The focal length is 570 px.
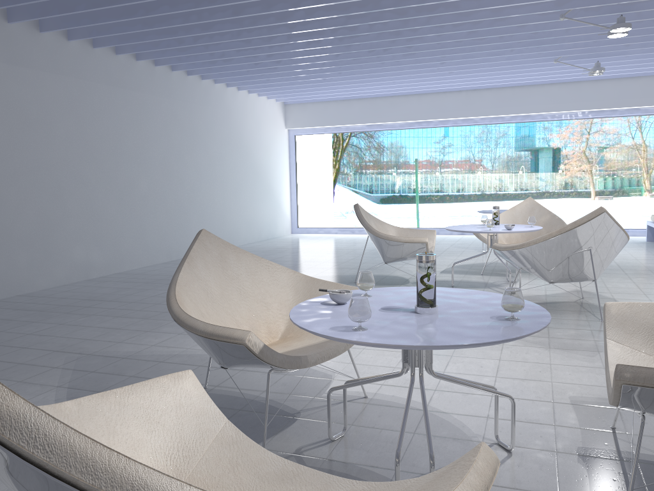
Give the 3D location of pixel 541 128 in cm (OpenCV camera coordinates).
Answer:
(409, -224, 1080)

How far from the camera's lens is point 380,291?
2.18m

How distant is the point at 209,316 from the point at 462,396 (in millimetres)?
1164

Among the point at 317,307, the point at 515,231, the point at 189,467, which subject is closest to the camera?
the point at 189,467

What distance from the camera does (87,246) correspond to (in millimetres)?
6035

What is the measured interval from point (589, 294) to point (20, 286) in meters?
5.03

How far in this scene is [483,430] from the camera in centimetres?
216

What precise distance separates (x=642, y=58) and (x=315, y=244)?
5166 mm

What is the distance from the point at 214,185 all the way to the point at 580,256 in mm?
5736

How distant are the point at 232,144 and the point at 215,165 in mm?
632

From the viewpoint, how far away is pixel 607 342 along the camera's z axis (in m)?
2.06

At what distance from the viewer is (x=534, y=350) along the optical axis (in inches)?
124

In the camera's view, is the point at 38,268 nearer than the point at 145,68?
Yes

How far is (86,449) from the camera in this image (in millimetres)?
650

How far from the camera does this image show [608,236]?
381 cm

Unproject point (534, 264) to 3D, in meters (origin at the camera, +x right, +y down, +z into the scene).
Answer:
(1.46, 0.13, 3.98)

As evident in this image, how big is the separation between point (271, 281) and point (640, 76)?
8.24 meters

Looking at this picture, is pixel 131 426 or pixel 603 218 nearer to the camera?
pixel 131 426

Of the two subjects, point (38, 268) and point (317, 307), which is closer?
point (317, 307)

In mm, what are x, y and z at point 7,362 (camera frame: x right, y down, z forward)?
(-1783, 655, 3165)

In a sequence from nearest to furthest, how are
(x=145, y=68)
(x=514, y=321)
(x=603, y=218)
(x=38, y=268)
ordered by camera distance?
(x=514, y=321) → (x=603, y=218) → (x=38, y=268) → (x=145, y=68)

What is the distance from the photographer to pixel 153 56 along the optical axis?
261 inches

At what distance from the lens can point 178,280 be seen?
90.0 inches
